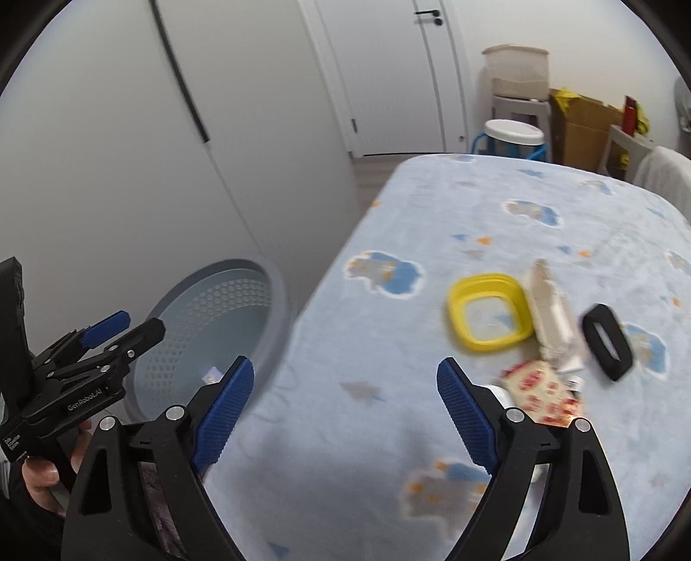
Question: Is the distance from the camera to the wrappers seen at (540, 388) greater than the distance to the blanket seen at (389, 453)? True or false?
Answer: false

Question: Is the distance from the camera to the surface at (373, 137) greater than the distance to the surface at (419, 302)? True or false?
Answer: true

Question: Is the distance from the camera to the surface at (323, 161) greater than the distance to the surface at (225, 465)? True or false?
Answer: true

Question: Is the distance from the camera to the surface at (295, 144) greater than the distance to the surface at (286, 303)? True or false?
Answer: true

